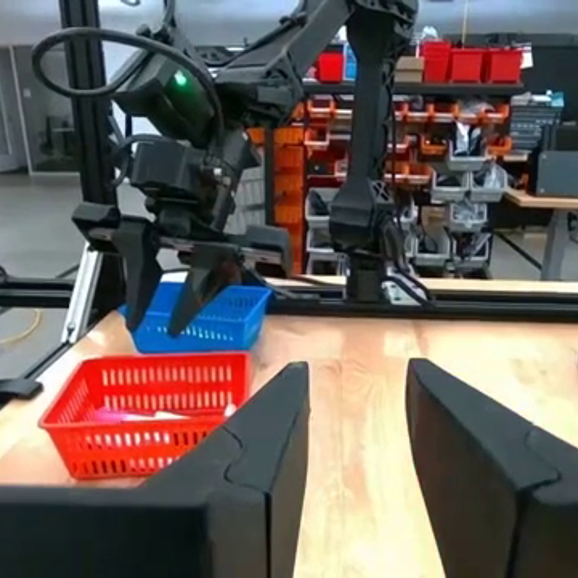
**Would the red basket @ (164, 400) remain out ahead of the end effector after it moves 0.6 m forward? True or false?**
False.

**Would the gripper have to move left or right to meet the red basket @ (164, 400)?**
Left!

